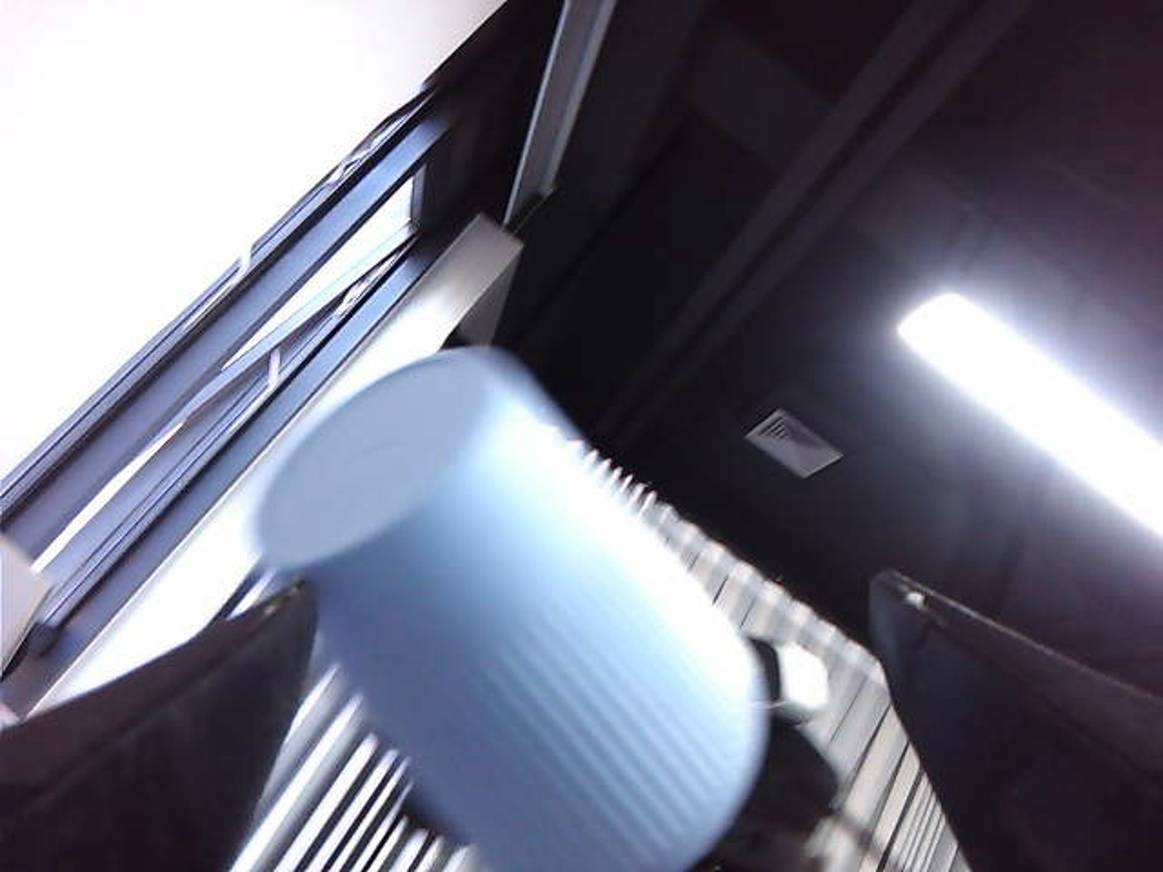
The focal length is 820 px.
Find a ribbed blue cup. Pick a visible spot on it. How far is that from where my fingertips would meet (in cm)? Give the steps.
Where the fingertips would meet: at (594, 603), depth ≈ 13.3 cm
Ribbed blue cup: at (564, 685), depth ≈ 14.0 cm
Forward = object depth − fingertip depth = 14.0 − 13.3 = 0.7 cm
Right of the fingertips ≈ -0.5 cm
Down from the fingertips ≈ 1.5 cm
Distance = √(forward² + right² + down²) = √(0.7² + (-0.5)² + 1.5²) = 1.7 cm
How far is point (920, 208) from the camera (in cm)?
218.4
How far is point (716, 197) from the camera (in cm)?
252.2
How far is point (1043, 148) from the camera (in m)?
1.901
